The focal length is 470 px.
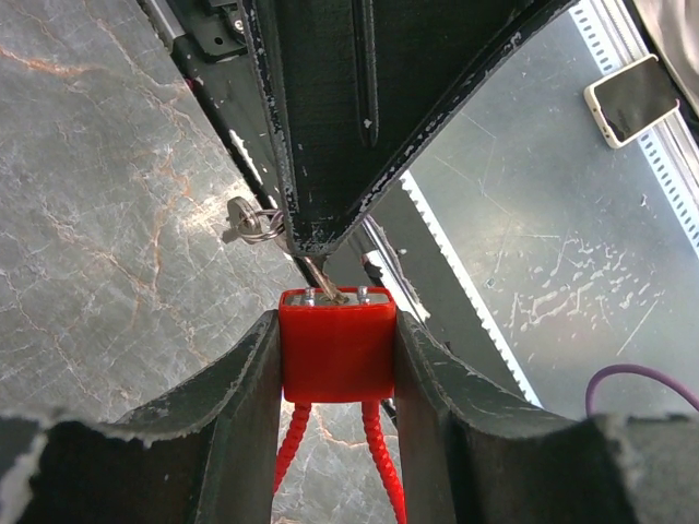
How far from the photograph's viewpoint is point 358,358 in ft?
0.437

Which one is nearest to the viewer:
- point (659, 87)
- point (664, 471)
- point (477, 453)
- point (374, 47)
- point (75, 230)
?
point (664, 471)

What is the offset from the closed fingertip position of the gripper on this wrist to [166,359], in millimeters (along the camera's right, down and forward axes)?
(-114, 43, 151)

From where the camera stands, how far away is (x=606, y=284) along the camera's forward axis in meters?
0.503

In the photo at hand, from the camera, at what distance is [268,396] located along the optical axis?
105 millimetres

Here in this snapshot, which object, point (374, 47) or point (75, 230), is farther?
point (75, 230)

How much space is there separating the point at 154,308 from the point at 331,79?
9.51 inches

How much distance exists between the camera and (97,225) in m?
0.296

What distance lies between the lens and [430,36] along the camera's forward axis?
0.100 meters

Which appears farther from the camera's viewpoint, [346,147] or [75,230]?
[75,230]

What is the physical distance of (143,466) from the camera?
45mm

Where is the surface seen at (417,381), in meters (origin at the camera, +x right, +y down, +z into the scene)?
(0.013, 0.023, 0.093)

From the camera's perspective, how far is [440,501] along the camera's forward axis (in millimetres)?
73

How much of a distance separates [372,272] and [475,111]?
0.205 meters

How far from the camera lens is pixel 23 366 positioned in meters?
0.265

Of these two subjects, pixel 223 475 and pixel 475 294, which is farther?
pixel 475 294

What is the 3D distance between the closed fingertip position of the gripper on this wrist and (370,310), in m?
0.021

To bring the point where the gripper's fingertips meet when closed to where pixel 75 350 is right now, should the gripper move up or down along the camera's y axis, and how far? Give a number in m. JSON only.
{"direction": "down", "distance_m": 0.034}

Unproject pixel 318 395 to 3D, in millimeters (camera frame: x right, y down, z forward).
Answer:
(-9, 39, 136)

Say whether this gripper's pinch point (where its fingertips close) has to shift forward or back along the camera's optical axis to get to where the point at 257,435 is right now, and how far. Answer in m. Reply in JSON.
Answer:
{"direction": "back", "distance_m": 0.057}

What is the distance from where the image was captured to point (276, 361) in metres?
0.120

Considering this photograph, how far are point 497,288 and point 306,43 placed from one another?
36.8 centimetres

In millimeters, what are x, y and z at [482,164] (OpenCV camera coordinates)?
(127, -94, 454)

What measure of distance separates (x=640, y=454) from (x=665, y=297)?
24.42 inches

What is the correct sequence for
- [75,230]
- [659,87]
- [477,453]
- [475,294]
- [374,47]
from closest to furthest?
[477,453], [374,47], [75,230], [475,294], [659,87]

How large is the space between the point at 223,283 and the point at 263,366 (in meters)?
0.232

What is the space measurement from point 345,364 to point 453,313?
11.26 inches
